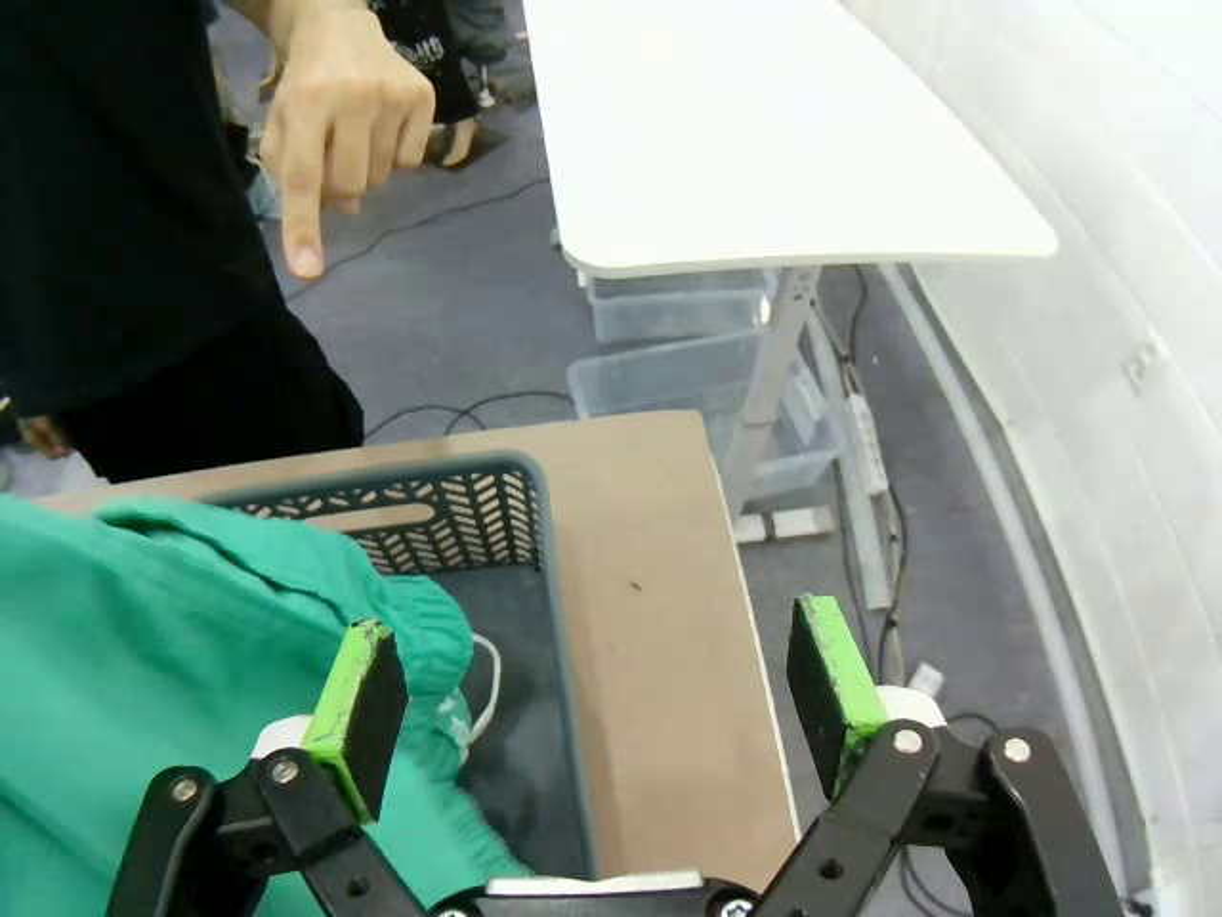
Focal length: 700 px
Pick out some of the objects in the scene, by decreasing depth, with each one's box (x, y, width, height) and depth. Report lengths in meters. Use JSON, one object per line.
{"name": "clear plastic bin", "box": [586, 271, 189, 73], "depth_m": 1.739}
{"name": "clear plastic bin", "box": [567, 331, 273, 168], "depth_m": 1.609}
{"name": "white power strip", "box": [846, 392, 44, 105], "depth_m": 1.594}
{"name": "gray plastic basket", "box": [208, 453, 388, 424], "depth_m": 0.436}

